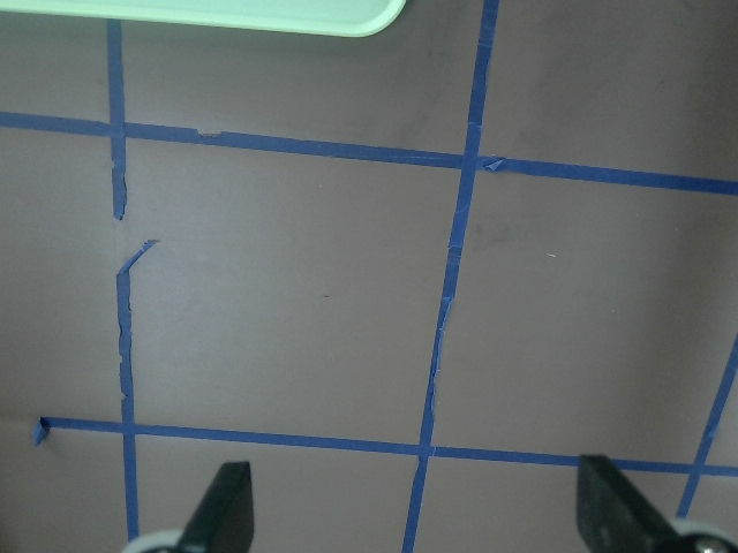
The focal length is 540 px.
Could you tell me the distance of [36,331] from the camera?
407 mm

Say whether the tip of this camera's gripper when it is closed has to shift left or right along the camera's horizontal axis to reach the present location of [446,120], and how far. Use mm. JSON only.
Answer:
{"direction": "right", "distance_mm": 40}

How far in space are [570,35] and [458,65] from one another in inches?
2.95

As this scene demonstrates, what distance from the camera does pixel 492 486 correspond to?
0.459 meters

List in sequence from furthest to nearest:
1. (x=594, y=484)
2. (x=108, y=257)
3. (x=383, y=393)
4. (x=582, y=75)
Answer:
1. (x=383, y=393)
2. (x=108, y=257)
3. (x=582, y=75)
4. (x=594, y=484)

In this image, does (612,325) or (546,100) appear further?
(612,325)

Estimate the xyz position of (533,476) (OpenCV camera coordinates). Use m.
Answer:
(0.139, 0.169, 0.456)

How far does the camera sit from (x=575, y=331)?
0.415m

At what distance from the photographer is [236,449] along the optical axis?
443 millimetres

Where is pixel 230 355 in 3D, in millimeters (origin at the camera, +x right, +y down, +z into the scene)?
(-109, 60, 417)

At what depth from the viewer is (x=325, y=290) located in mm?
402

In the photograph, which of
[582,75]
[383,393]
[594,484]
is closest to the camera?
[594,484]

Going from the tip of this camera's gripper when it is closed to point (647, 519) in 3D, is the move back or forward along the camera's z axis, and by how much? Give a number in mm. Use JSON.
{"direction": "back", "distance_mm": 49}

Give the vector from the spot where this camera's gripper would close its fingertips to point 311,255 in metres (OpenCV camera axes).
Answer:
(-0.055, -0.075, 0.233)

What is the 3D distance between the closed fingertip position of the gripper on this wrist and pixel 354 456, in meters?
0.302

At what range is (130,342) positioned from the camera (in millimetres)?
412

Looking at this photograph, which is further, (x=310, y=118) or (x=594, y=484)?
(x=310, y=118)

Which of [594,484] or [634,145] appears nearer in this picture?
[594,484]

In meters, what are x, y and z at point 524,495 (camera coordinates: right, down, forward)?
(0.133, 0.189, 0.463)

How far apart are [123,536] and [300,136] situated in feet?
1.246

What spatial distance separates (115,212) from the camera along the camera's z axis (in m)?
0.381

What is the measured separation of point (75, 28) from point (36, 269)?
171 mm

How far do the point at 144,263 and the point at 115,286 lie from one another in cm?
2.9

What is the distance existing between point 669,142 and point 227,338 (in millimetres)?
351

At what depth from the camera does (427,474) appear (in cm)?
45.4

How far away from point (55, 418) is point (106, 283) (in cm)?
12.9

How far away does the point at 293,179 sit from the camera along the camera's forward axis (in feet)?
1.233
